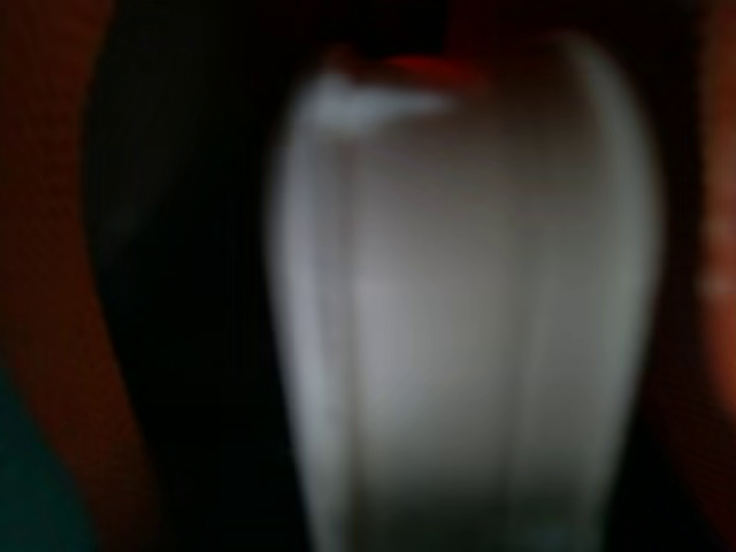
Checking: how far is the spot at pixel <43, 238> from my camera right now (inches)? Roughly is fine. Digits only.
2

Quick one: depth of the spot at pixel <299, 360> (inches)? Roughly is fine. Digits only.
2

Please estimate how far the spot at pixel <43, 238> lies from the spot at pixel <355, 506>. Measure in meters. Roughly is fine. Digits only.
0.05

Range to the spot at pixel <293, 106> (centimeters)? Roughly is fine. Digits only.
7

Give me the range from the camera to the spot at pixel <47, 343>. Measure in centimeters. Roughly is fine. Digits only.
5

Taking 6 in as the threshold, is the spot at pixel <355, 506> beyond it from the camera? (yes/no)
No.

